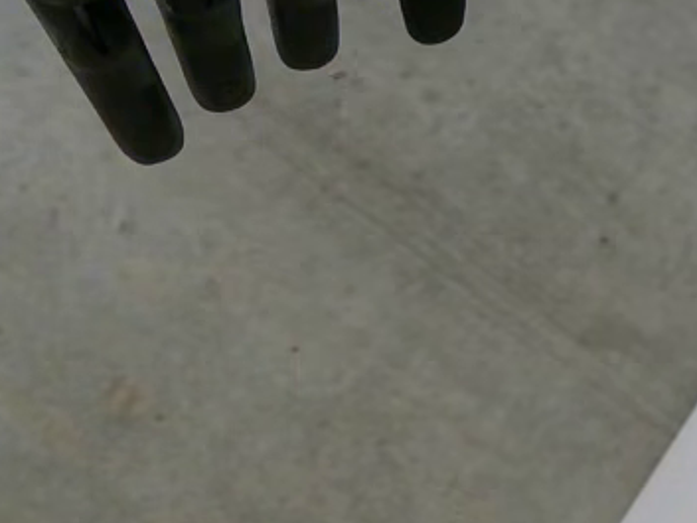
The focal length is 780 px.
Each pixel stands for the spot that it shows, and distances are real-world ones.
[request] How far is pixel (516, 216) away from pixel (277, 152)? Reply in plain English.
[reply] The distance is about 0.213 m.
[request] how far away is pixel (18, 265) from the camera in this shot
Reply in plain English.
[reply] I'd estimate 0.673 m.
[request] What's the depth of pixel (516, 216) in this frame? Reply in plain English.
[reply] Depth: 0.676 m.
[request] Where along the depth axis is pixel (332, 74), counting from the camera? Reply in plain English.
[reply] Its depth is about 0.696 m.
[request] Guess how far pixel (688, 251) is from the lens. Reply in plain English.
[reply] Roughly 0.670 m from the viewpoint.
